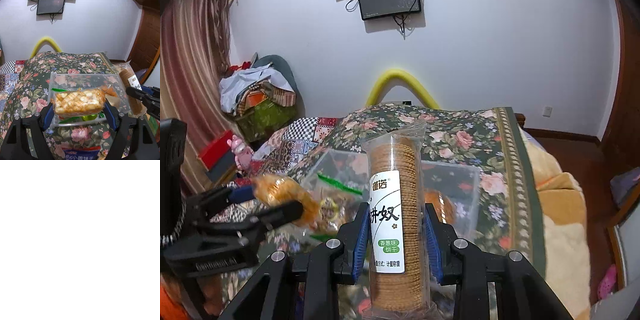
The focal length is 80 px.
### Give me the range from the camera to the orange packet at pixel (109, 91). Give it in m. A rough figure will do.
0.25 meters

### For the log: distance between the orange packet at pixel (109, 91) and the orange-patterned snack pack at pixel (79, 101) in m? A rough figure will do.
0.18 meters

### Please tell me the depth of the yellow foam arch at pixel (46, 39) as seen from the camera. Give it in m. A rough figure will do.
0.99 meters

### Camera-to-orange-patterned snack pack at pixel (79, 101) range in m? A rough figure will do.
0.09 meters

### How far away does the spot at pixel (40, 30) sit from the point where this was shot in m? A rough figure will do.
0.86 meters

### Say which is nearer to the lens: the spot at pixel (121, 66) or the spot at pixel (55, 111).
the spot at pixel (55, 111)

### please estimate depth for the spot at pixel (98, 37)
Give it in m. A rough figure will do.
1.28 meters

### Give me the range from the camera to the spot at pixel (113, 63). Give it in m. A rough figure will do.
1.84 meters

